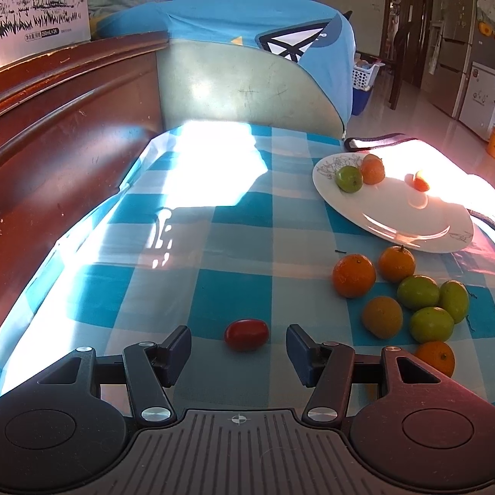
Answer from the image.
1. Can you tell me which is farther away, the white plate at (410, 225) or the red grape tomato at (246, 334)? Answer in a sentence.
It's the white plate.
2. Find the true width of the red grape tomato at (246, 334). Tell me briefly.
About 2.8 centimeters across.
3. If you measured from the camera, would the desk at (178, 266) or the green fruit at (349, 178) be closer? Answer in a sentence.
The desk is nearer.
